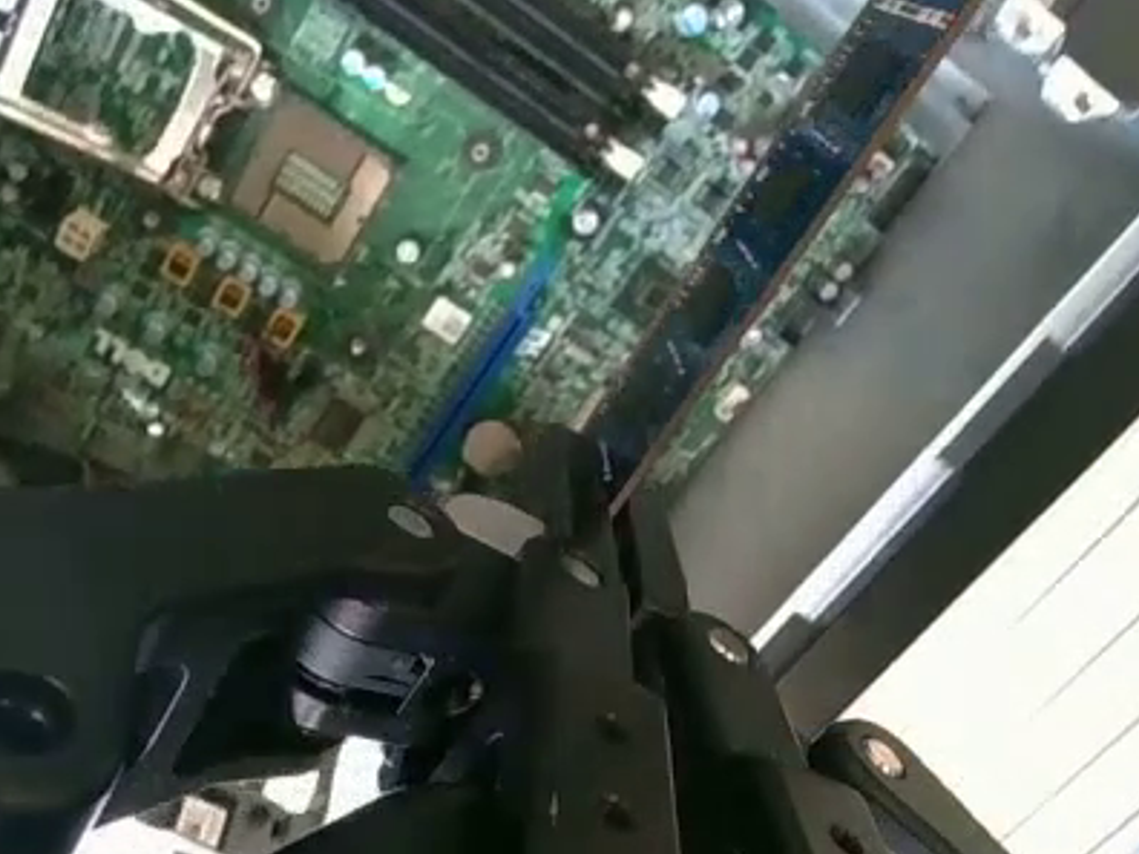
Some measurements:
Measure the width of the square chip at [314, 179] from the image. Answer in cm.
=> Around 4.0 centimetres across.
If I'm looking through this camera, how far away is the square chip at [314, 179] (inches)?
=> I'd estimate 13.8 inches.
